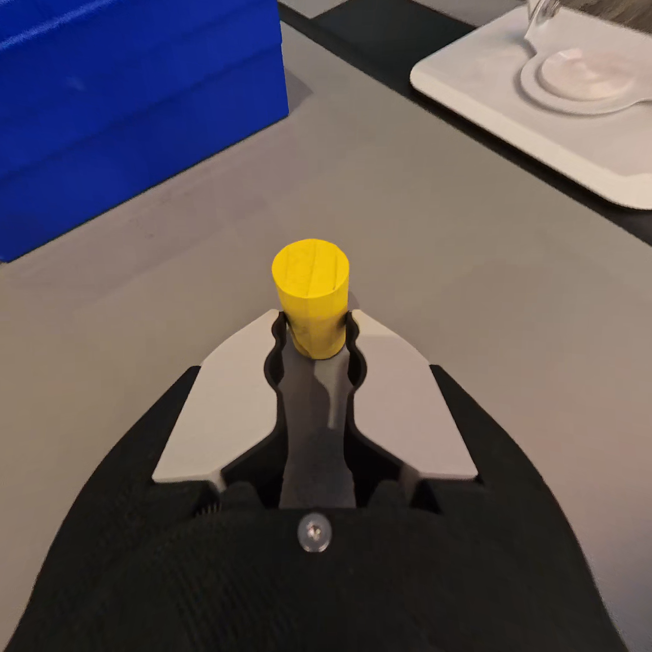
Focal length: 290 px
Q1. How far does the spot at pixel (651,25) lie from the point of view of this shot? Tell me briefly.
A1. It's roughly 73.4 cm from the lens.

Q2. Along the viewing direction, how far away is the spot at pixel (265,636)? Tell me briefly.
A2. Approximately 3.9 cm.

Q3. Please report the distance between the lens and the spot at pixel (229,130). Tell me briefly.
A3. It's about 24.2 cm away.

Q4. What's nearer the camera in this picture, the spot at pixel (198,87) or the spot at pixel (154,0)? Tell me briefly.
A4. The spot at pixel (154,0), it seems.

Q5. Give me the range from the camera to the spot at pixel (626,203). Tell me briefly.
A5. Close to 18.2 cm.

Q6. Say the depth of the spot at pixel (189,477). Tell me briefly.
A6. Somewhere near 6.1 cm.

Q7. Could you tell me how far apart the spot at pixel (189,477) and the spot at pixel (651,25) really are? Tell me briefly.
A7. About 130.1 cm.

